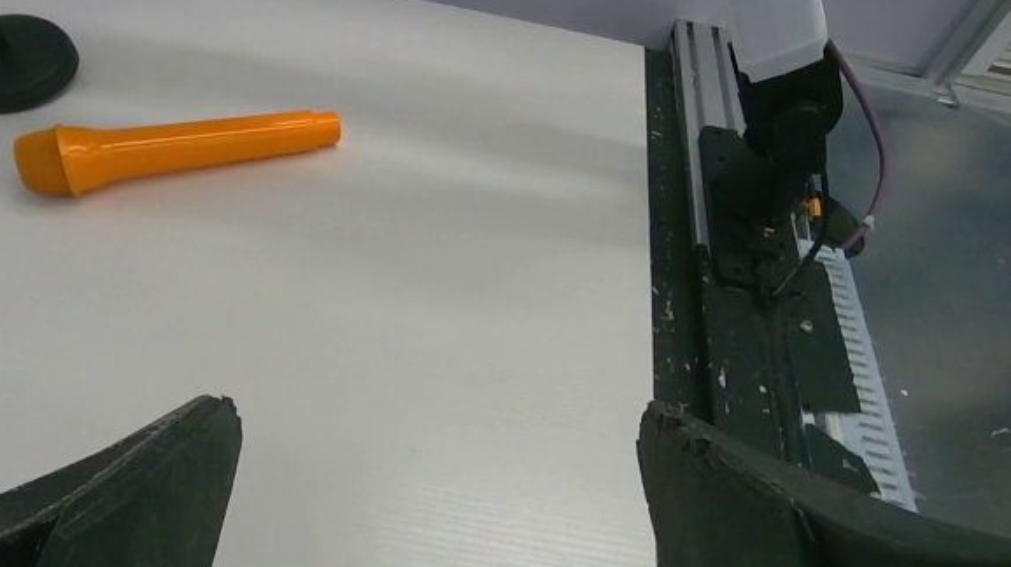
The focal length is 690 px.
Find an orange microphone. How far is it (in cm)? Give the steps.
Location: (62, 160)
Opposite edges: (17, 164), (333, 144)
Size in the image = √((333 − 17)² + (164 − 144)²) = 317 px
Physical size ≈ 22.6 cm
Distance from the camera = focal length × physical size / size in the image = 690 × 22.6 / 317 = 49.2 cm
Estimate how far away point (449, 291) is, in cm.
49.1
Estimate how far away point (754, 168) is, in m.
0.539
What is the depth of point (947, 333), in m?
0.526
